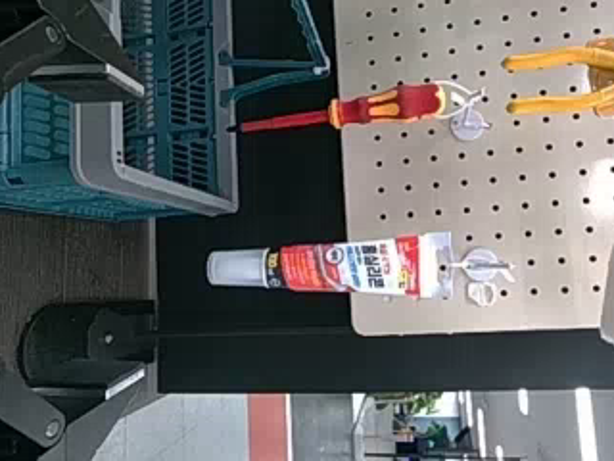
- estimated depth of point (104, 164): 27 centimetres
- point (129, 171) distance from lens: 28 centimetres
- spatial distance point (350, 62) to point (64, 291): 39 centimetres
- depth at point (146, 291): 55 centimetres
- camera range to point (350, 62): 47 centimetres
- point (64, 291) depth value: 43 centimetres
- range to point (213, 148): 47 centimetres
